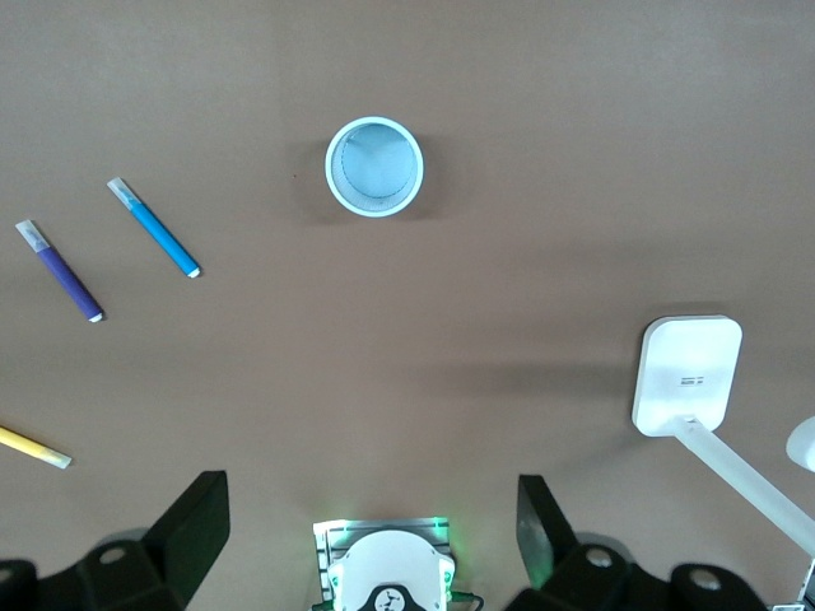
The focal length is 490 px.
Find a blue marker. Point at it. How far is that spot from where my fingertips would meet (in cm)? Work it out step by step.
Where the fingertips would meet: at (378, 486), depth ~ 16.4 cm
Blue marker: at (140, 210), depth ~ 54.8 cm
Forward = object depth - fingertip depth = 54.8 - 16.4 = 38.4 cm
Right of the fingertips ~ -29.1 cm
Down from the fingertips ~ -16.8 cm
Distance = sqrt(forward**2 + right**2 + down**2) = sqrt(38.4**2 + (-29.1)**2 + (-16.8)**2) = 51.0 cm
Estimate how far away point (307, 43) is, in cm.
50.3
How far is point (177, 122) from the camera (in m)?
0.525
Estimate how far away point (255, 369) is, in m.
0.626
